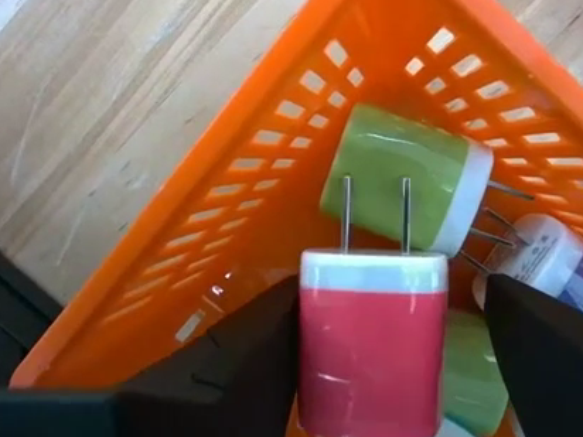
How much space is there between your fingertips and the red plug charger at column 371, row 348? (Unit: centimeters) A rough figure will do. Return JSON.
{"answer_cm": 3}
